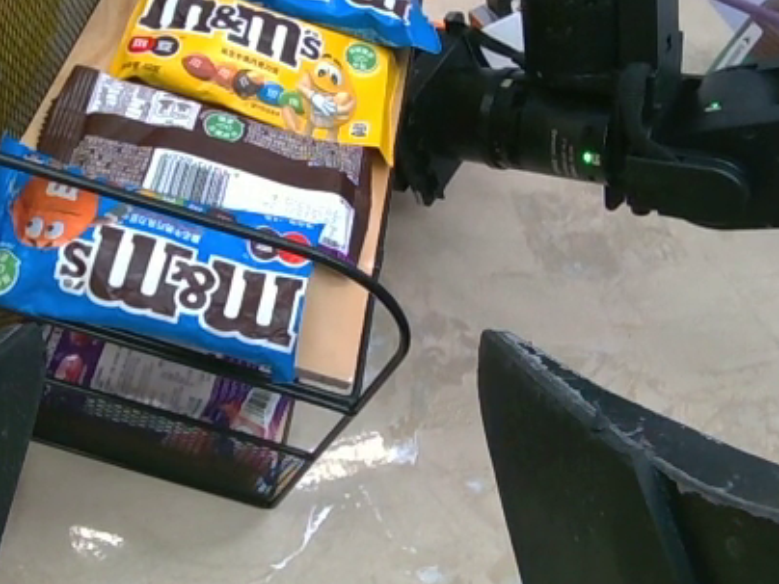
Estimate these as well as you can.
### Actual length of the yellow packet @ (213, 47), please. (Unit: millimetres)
122 millimetres.

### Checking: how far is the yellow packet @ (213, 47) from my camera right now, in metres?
0.321 metres.

